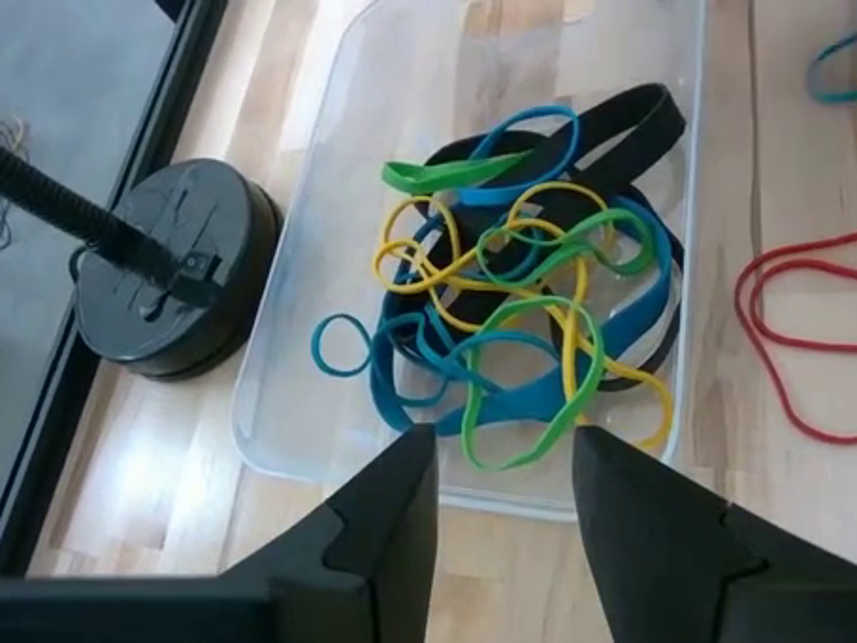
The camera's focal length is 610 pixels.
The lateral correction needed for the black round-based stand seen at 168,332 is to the left.
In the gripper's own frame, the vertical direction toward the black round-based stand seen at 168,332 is down.
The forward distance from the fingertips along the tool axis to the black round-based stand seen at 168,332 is 7.5 inches.
